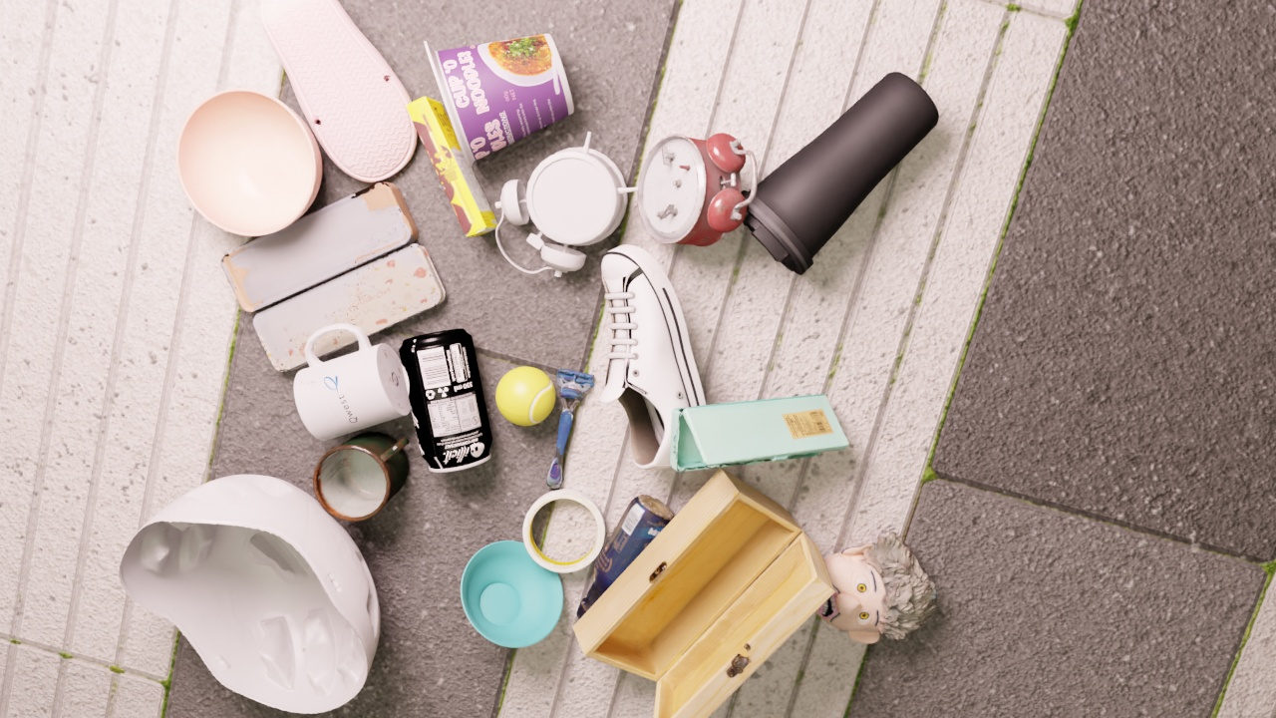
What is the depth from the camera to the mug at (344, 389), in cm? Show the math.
Edge pixels: (292, 382), (408, 382)
Actual span across the view ~ 12.6 cm
Span in pixels = 408 - 292 = 116 px
Focal length ~ 910 px
Distance = focal length * actual span / span in pixels = 910 * 12.6 / 116 = 98.8 cm
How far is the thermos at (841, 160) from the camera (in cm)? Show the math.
Edge pixels: (914, 80), (764, 248)
Actual span across the view ~ 23.0 cm
Span in pixels = sqrt((914 - 764)**2 + (248 - 80)**2) = 225 px
Distance = focal length * actual span / span in pixels = 910 * 23.0 / 225 = 93.0 cm
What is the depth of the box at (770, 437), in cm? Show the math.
Edge pixels: (671, 442), (840, 423)
Actual span across the view ~ 17.6 cm
Span in pixels = sqrt((840 - 671)**2 + (442 - 423)**2) = 170 px
Distance = focal length * actual span / span in pixels = 910 * 17.6 / 170 = 94.2 cm
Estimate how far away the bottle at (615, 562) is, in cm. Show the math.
Edge pixels: (671, 510), (576, 614)
Actual span across the view ~ 15.9 cm
Span in pixels = sqrt((671 - 576)**2 + (614 - 510)**2) = 141 px
Distance = focal length * actual span / span in pixels = 910 * 15.9 / 141 = 102.6 cm
